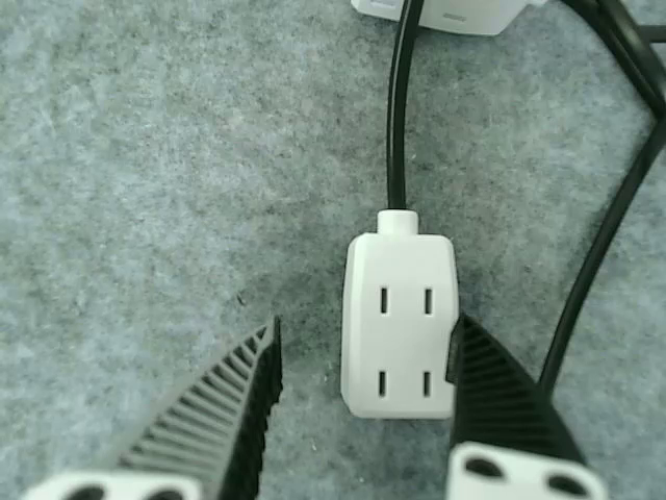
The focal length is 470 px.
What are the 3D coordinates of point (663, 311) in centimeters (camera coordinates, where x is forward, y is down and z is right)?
(15.2, 2.0, 10.8)

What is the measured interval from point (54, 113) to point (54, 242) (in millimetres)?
38

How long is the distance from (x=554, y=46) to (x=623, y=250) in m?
0.070

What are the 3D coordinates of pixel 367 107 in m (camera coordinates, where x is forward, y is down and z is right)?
(0.147, -0.045, 0.011)

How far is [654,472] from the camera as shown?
15.0 cm

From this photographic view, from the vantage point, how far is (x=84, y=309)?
5.45 inches

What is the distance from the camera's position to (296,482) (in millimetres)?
141

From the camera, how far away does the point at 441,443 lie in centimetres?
14.5

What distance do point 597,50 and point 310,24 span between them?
0.094 metres

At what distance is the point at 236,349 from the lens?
10.8 centimetres

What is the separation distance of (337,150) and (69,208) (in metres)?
0.082

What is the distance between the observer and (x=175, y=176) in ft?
0.463

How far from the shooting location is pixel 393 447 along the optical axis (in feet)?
0.471

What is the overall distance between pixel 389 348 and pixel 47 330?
99mm

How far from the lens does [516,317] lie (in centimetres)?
14.8

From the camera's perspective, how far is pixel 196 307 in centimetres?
14.1

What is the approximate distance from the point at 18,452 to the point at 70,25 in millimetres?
126

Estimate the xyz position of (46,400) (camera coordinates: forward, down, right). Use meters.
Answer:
(0.137, 0.044, -0.083)
